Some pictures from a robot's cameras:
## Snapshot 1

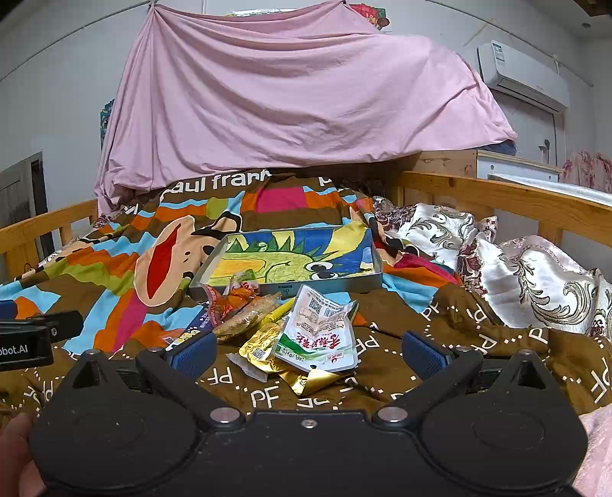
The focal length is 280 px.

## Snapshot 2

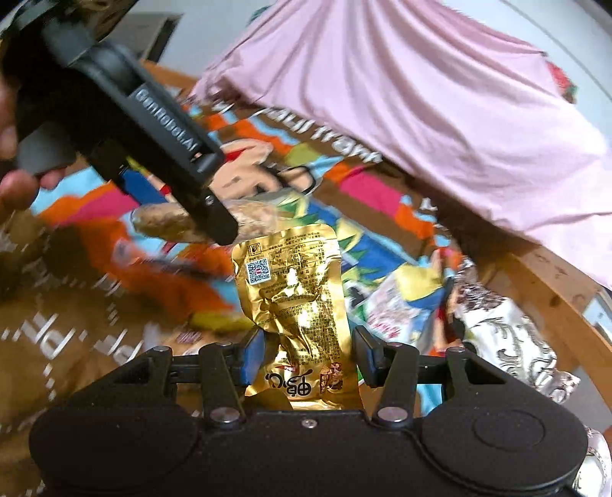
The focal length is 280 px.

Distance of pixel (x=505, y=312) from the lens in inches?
15.8 inches

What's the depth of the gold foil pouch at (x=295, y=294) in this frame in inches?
5.0 inches

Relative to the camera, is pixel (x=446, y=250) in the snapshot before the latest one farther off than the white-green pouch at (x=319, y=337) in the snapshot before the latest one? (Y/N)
Y

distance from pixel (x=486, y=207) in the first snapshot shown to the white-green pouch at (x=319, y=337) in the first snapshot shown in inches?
17.4 inches

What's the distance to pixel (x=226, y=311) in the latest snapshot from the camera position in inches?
10.6 inches

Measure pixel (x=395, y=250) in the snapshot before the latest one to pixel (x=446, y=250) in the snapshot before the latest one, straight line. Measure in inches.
4.4 inches

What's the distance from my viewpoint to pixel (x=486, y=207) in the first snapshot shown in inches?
19.8 inches

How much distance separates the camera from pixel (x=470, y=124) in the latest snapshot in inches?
23.7 inches

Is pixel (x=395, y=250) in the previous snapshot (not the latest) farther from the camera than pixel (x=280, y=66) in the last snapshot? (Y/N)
N

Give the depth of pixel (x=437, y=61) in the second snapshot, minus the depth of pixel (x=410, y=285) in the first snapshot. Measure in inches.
8.1 inches

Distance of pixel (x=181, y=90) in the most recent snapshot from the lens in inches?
28.9 inches

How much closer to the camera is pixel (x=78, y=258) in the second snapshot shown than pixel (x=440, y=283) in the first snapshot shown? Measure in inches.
6.8 inches

